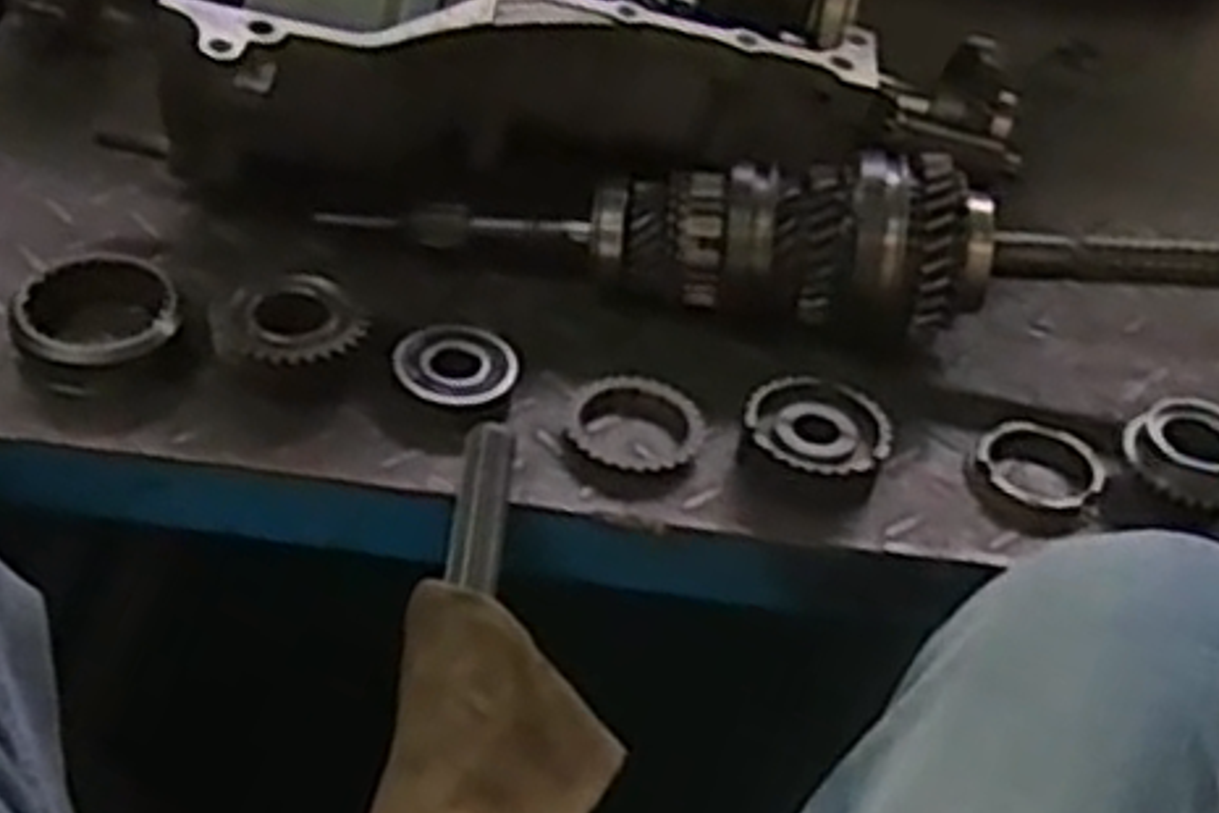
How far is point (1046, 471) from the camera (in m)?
0.623
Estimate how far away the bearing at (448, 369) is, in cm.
64.5
